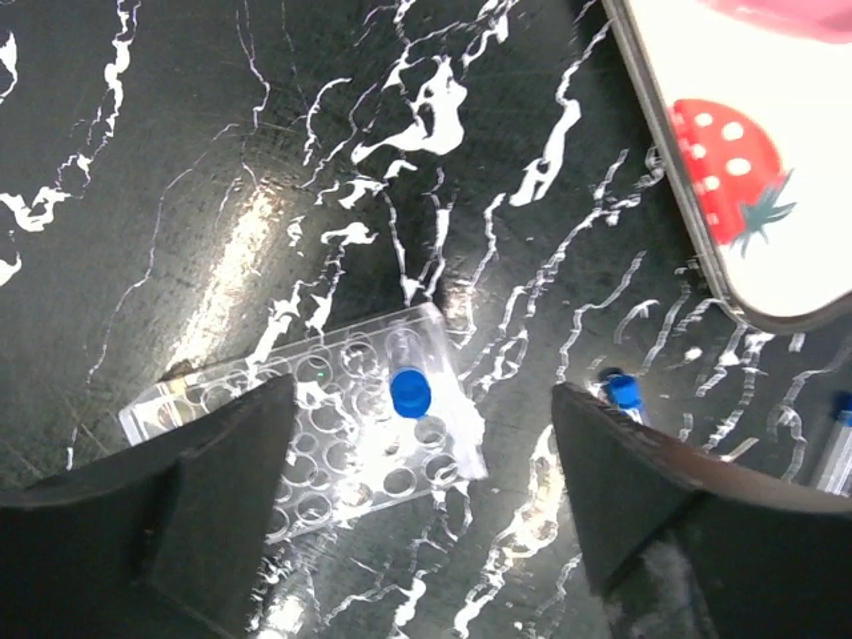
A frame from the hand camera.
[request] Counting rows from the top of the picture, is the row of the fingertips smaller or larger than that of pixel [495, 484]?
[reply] Smaller.
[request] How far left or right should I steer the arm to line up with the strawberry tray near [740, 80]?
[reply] Right by 0.144 meters.
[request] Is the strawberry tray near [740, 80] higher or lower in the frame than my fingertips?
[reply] Higher.
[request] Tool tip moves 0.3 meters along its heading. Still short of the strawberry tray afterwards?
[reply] No.
